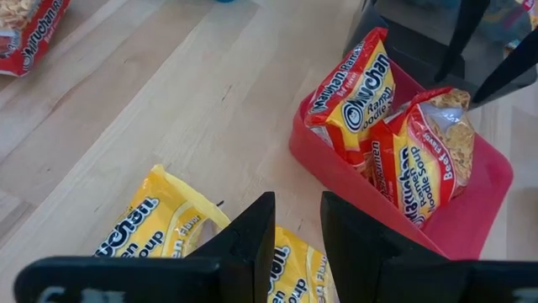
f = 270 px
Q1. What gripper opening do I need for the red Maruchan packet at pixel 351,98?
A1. 6.2 cm

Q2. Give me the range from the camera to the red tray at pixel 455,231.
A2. 24.3 cm

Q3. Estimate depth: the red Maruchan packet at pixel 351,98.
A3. 21.9 cm

